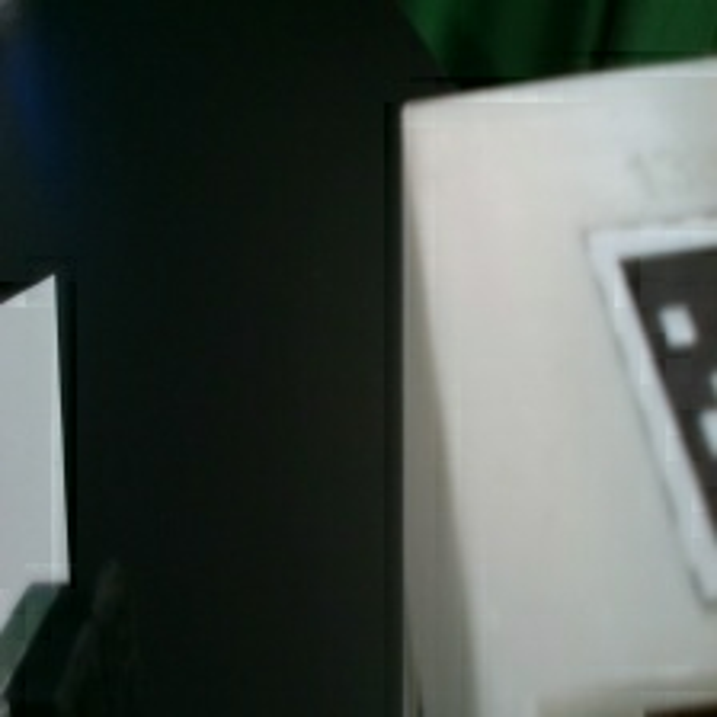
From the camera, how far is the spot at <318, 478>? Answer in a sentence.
The distance between the lens and the spot at <318, 478> is 207mm.
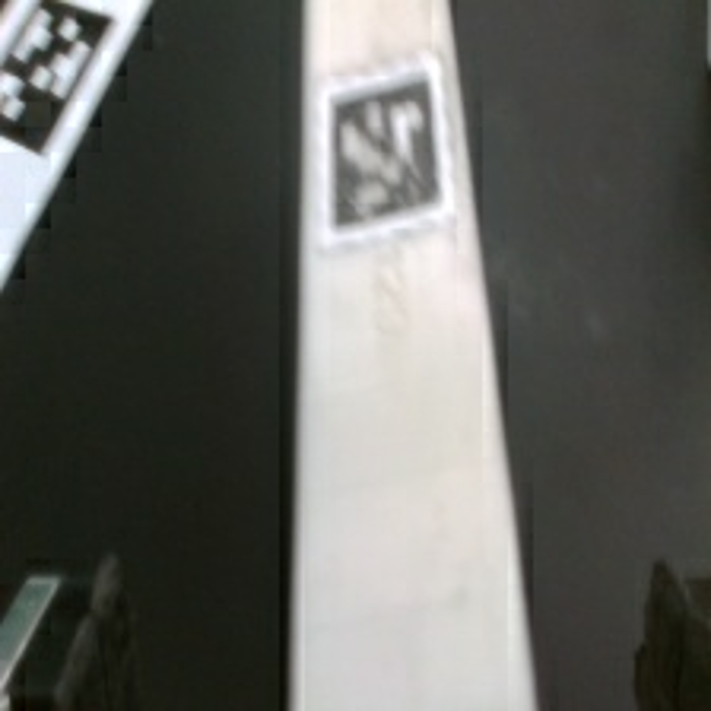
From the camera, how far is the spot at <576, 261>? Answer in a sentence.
The distance between the lens and the spot at <576, 261> is 148mm.
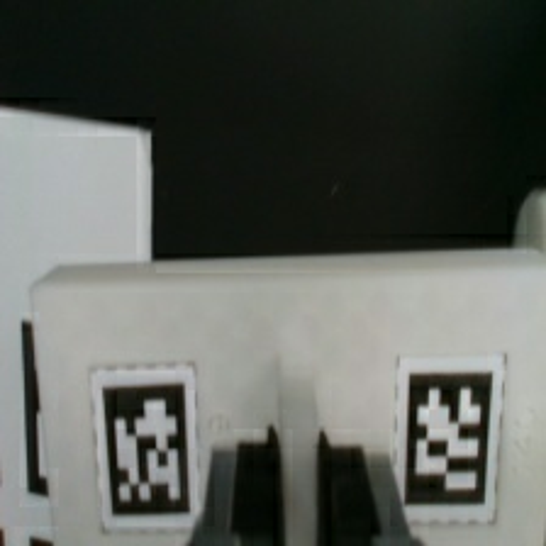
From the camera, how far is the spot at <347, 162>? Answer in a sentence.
The distance between the lens and the spot at <347, 162> is 151mm.
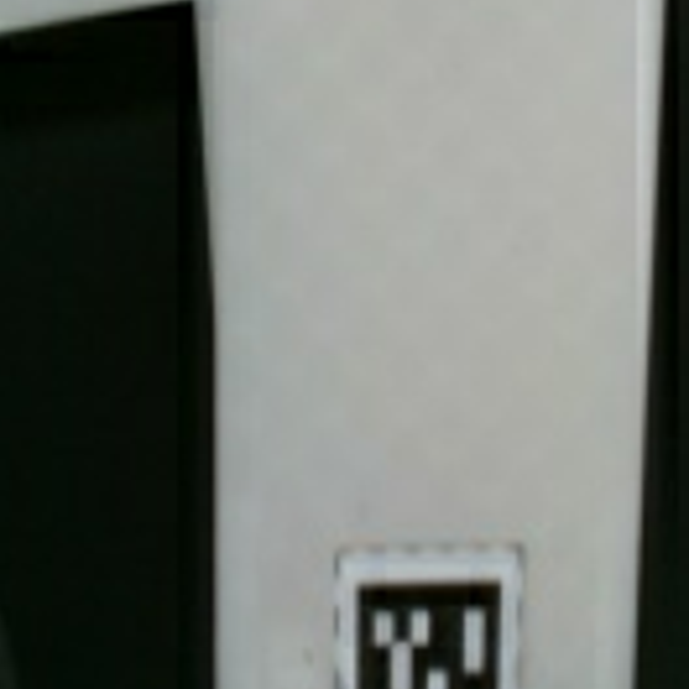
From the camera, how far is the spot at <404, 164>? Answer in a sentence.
The distance between the lens and the spot at <404, 164> is 104mm.
